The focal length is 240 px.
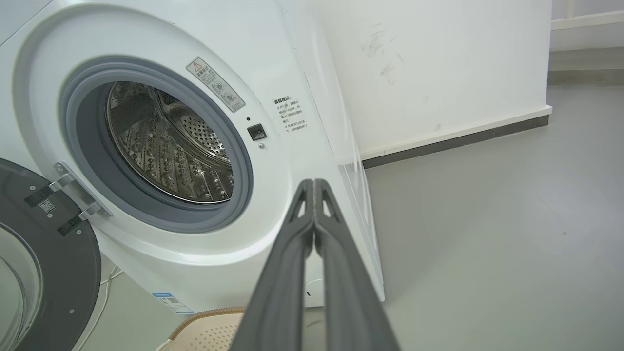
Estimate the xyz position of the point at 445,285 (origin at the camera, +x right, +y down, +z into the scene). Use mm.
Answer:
(310, 259, 540)

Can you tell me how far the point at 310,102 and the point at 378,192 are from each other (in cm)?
66.0

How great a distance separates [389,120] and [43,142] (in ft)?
3.092

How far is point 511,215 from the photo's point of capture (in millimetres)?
621

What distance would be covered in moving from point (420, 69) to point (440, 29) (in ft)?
0.409

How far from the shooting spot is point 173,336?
19.72 inches

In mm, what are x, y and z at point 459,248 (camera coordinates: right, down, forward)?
(379, 192, 601)

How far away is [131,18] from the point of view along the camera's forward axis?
282 millimetres

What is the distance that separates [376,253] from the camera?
602 mm

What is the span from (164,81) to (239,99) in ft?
0.348

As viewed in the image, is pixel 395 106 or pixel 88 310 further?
pixel 395 106

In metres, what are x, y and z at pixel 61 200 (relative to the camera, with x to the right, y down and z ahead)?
(-0.470, 0.052, 0.434)

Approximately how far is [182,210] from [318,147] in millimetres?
381

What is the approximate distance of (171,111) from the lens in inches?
29.58

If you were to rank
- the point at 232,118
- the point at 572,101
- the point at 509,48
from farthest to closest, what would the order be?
the point at 572,101 → the point at 509,48 → the point at 232,118

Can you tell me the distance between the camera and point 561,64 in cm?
106.3

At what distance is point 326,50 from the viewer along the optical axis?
635 mm

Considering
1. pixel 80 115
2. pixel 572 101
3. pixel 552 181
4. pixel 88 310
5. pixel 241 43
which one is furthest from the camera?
pixel 572 101

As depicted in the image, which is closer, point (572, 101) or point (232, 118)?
point (232, 118)

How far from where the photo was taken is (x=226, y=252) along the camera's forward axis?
52.4cm

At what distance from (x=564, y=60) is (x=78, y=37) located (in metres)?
1.763

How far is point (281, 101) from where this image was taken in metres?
0.306

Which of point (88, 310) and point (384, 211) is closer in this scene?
point (88, 310)
